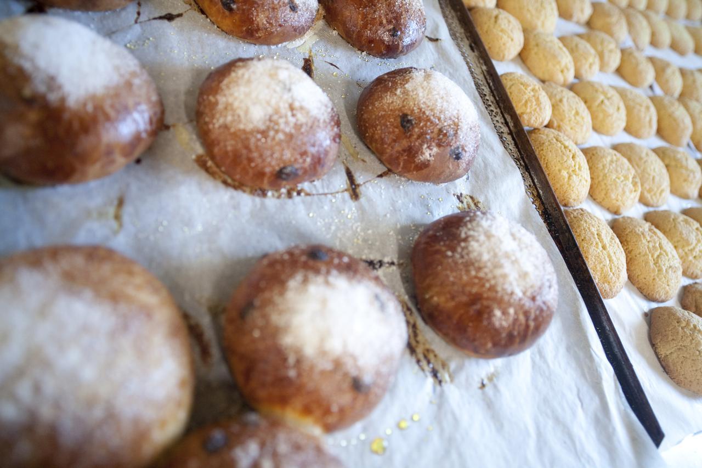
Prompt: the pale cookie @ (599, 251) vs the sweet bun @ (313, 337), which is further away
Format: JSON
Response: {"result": "pale cookie"}

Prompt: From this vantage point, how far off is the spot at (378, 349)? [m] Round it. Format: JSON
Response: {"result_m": 0.30}

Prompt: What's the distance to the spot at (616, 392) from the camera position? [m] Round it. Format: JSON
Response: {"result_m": 0.38}

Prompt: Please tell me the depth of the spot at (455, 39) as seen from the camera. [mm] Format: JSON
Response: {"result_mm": 483}

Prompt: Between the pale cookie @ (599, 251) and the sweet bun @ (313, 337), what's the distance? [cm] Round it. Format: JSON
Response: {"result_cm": 25}

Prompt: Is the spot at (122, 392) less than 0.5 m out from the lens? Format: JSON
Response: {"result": true}

